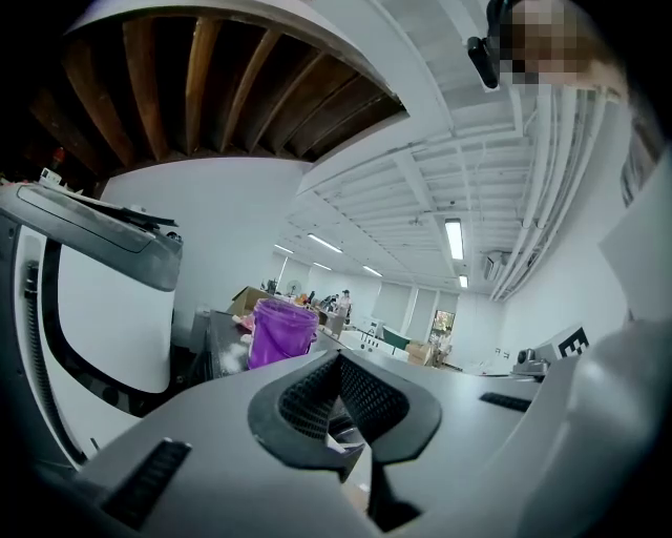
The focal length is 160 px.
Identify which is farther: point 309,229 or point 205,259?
point 309,229

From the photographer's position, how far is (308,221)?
379.0 cm

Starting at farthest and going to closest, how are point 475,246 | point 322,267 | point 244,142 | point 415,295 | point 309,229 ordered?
point 322,267 → point 415,295 → point 309,229 → point 475,246 → point 244,142

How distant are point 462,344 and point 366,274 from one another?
155.37 inches

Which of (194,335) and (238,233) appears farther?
(238,233)

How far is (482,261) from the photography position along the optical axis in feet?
8.69

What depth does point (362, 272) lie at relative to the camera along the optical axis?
18.694 ft

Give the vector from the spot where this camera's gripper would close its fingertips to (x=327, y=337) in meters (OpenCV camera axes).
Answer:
(-0.059, 0.307, 0.694)

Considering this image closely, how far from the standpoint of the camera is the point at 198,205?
1070mm

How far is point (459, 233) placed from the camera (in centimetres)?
174.5

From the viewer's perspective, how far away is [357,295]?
5.67 meters

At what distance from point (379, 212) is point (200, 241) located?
8.479ft

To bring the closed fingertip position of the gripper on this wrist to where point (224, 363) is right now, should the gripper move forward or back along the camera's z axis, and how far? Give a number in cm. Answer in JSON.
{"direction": "forward", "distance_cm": 18.4}

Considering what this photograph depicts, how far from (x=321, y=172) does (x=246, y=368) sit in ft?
6.61

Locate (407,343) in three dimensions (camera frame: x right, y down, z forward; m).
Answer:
(2.309, 2.369, 4.631)

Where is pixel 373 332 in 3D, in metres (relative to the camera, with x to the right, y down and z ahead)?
(1.272, 2.176, 5.235)

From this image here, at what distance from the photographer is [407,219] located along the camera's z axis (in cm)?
249.9

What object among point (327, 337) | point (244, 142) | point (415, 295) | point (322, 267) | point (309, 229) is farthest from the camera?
point (322, 267)

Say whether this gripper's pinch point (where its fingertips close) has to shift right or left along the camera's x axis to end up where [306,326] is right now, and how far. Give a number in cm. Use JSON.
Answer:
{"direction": "left", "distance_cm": 7.7}

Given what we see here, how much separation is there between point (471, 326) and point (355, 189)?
5275 mm

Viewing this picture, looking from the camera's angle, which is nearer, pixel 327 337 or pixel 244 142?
pixel 327 337

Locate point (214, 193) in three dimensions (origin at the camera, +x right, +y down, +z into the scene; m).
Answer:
(-1.103, -0.692, 1.144)

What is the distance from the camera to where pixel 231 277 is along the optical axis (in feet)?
4.63

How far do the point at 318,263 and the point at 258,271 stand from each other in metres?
3.79

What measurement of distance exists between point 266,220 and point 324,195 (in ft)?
4.71

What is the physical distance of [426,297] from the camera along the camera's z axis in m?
5.08

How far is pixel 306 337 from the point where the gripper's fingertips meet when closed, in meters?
0.28
